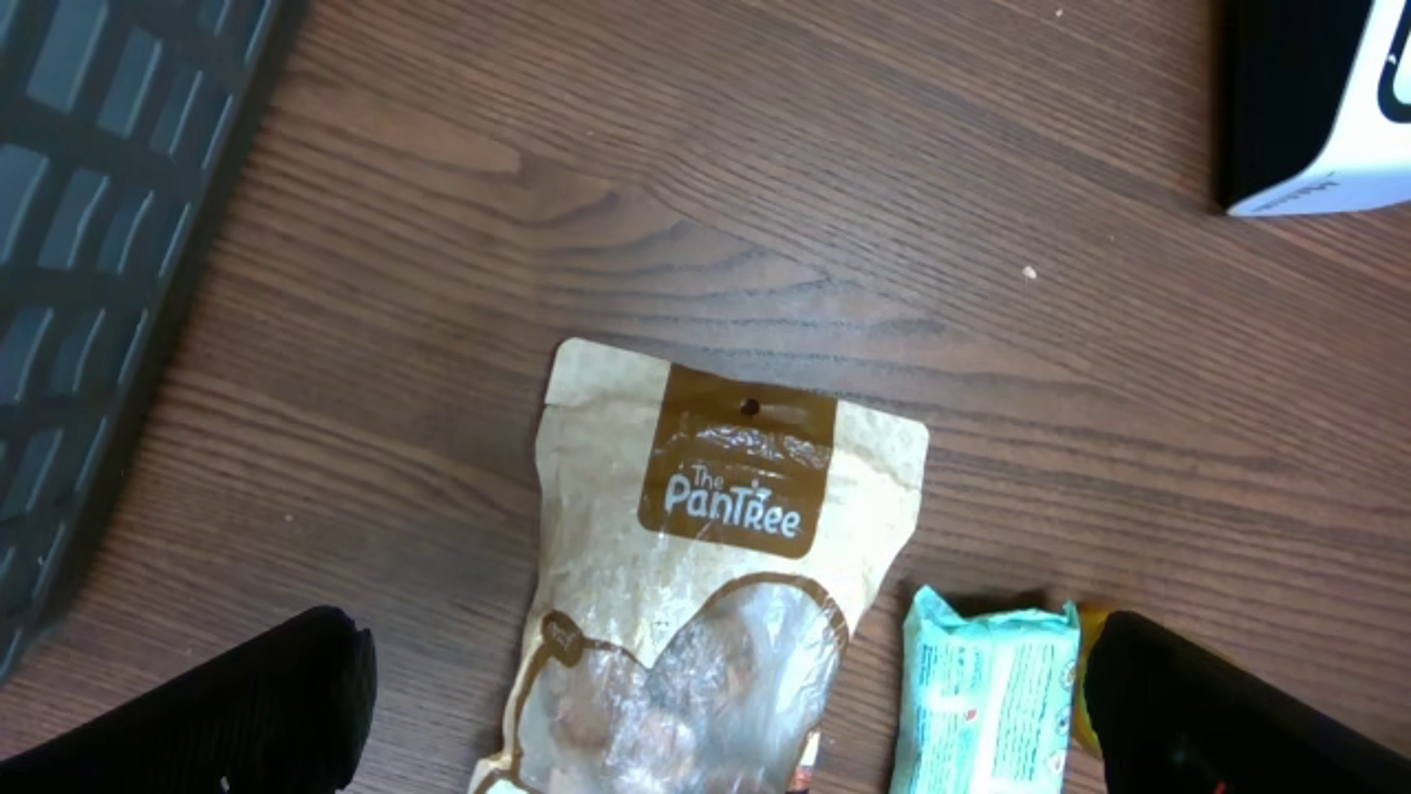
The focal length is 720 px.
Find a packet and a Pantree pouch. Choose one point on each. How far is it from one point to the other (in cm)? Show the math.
Packet: pixel (993, 664), depth ≈ 28.9 cm
Pantree pouch: pixel (733, 488), depth ≈ 27.0 cm
Offset in the image plane ≈ 13.0 cm
Depth offset = 28.9 - 27.0 = 1.9 cm
Distance = √(offset in the image plane² + depth offset²) = √(13.0² + 1.9²) = 13.1 cm
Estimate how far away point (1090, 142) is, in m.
0.311
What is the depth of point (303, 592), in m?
0.281
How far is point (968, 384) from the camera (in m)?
0.311
